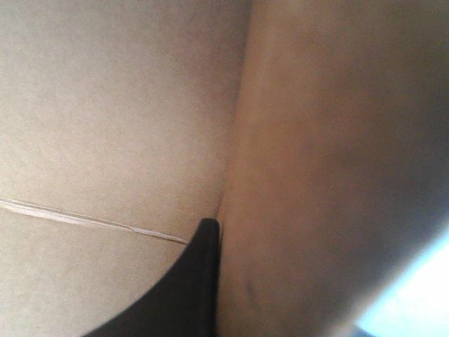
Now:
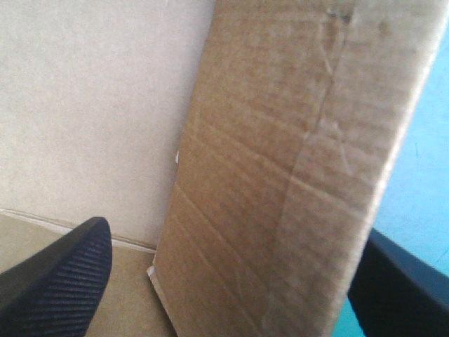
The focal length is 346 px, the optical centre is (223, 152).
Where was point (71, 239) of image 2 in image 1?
on the gripper
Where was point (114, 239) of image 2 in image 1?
[158, 230]
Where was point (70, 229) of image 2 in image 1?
[132, 224]
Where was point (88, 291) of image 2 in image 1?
on the gripper
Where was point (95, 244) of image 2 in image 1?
on the gripper
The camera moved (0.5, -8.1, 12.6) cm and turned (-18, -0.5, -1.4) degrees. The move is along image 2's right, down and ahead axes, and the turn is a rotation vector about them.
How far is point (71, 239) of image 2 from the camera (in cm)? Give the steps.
Same point in image 1: it moves with the camera, so can't triangulate
Depth ~ 9.9 cm
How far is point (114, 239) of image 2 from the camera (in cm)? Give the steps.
Same point in image 1: (158, 230)
Lens distortion: small
Corrected for the turn = (158, 230) rotated by (18, 0.5, 1.4) degrees = (162, 118)
Parallax in y = 118 - 239 = -121 px
Pixels from centre = 118 - 152 = -34 px
Depth = (focal length * move down - pixels from centre * move ahead) / parallax = (346 * (-8.1) - (-34) * 12.6) / (-121) = (-2802.6 - (-428.4)) / (-121) = -2374.2 / (-121) = 19.6 cm
